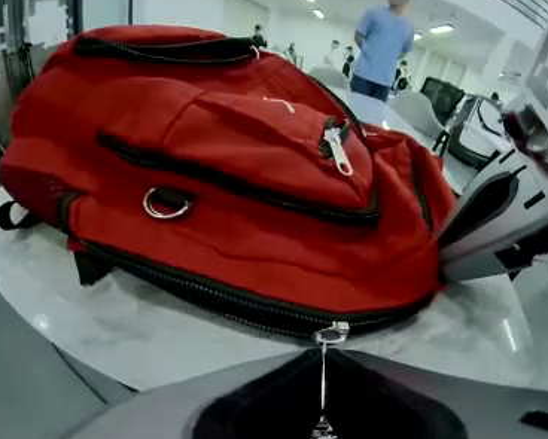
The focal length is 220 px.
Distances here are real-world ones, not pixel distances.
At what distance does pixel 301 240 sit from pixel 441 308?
0.389ft

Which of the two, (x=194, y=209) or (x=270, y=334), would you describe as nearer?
(x=270, y=334)

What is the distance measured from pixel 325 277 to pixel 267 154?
8.7cm

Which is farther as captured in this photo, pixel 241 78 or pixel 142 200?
pixel 241 78

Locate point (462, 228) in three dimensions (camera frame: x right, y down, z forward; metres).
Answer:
(0.140, 0.004, 0.134)

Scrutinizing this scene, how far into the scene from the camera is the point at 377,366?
2.97 inches

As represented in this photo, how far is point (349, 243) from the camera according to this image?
0.485 ft

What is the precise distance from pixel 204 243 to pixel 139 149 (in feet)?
0.247

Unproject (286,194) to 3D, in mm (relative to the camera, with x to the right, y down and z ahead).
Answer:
(8, -16, 146)

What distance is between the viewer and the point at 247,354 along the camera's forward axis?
108 millimetres

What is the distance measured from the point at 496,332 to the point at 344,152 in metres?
0.195

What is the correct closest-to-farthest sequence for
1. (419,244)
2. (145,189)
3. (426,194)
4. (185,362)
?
1. (185,362)
2. (419,244)
3. (145,189)
4. (426,194)

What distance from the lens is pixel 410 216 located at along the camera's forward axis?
144 millimetres

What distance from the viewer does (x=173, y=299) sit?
0.129 metres

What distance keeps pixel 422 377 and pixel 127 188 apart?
194mm

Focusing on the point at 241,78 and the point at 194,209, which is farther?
the point at 241,78

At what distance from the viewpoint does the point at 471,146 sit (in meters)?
2.401

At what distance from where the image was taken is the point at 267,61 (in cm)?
25.1

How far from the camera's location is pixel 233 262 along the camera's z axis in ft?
0.415

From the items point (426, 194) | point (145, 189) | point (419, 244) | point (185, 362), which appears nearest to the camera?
point (185, 362)

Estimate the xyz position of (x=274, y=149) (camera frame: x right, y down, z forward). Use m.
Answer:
(0.000, -0.047, 0.151)

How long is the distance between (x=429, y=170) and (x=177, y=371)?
306mm

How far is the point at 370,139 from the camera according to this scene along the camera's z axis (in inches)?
11.53
